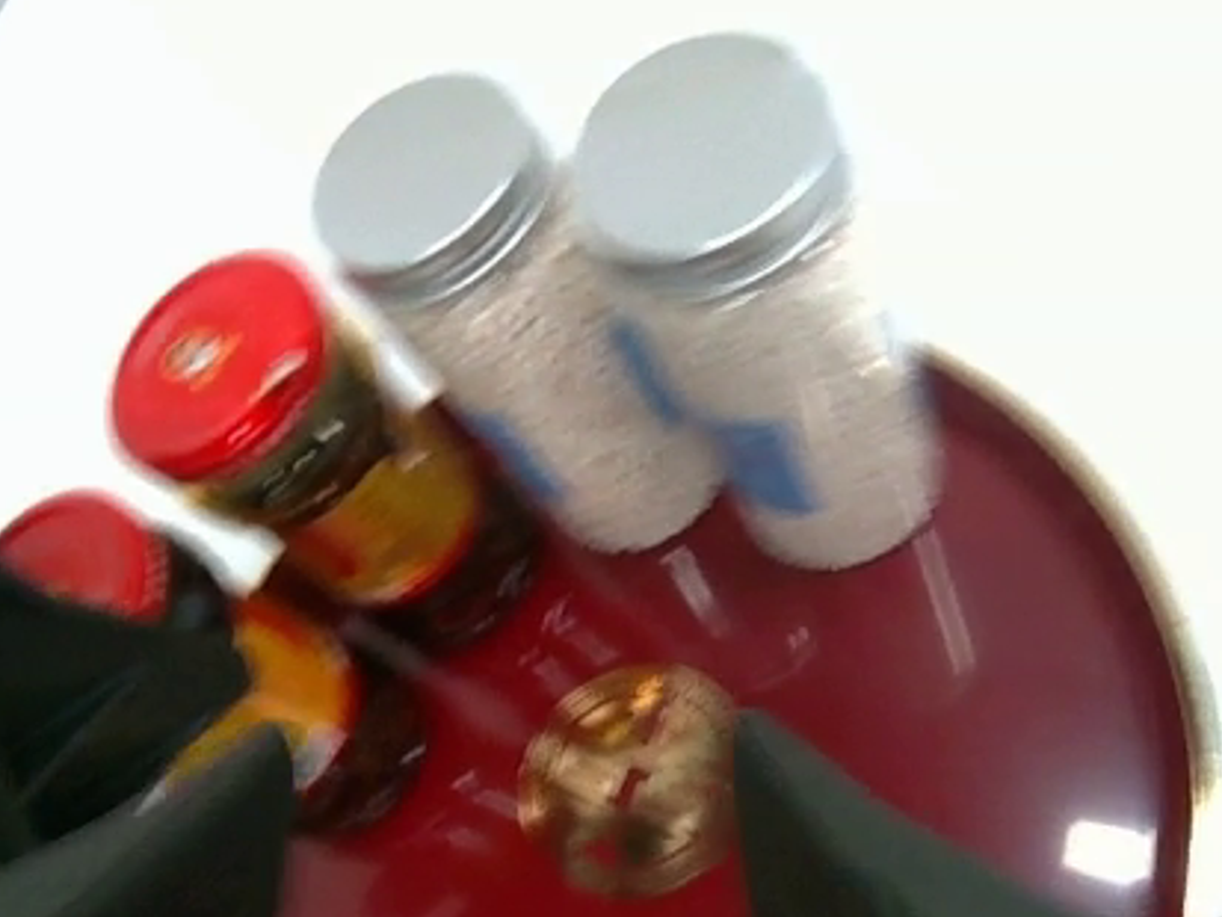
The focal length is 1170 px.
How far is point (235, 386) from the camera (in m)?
0.279
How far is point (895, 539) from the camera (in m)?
0.336
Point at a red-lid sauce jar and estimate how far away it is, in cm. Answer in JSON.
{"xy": [244, 394], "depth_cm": 27.6}
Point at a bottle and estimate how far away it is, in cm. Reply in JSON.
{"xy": [442, 217], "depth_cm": 25.2}
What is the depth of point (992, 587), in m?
0.324
